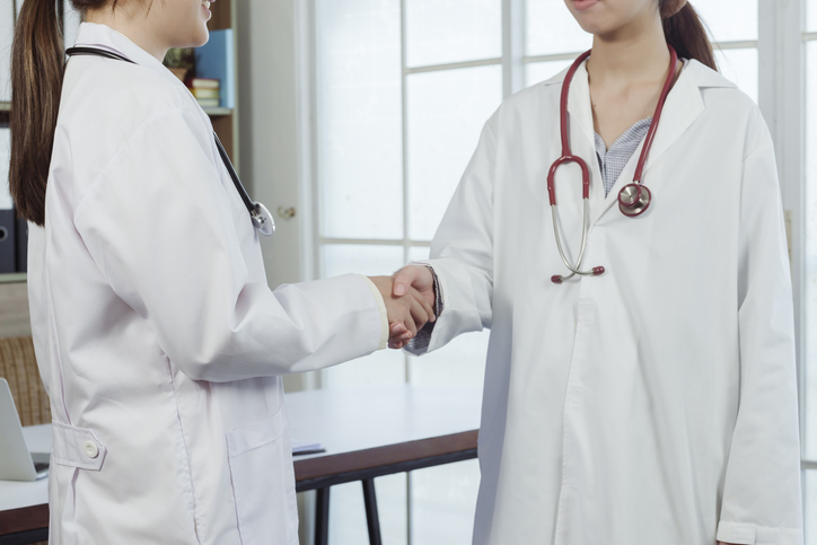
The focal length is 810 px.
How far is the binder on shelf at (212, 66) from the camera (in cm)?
299.0
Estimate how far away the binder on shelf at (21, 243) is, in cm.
268.6
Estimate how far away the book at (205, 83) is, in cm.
298.2
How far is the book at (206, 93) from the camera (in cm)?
297.9
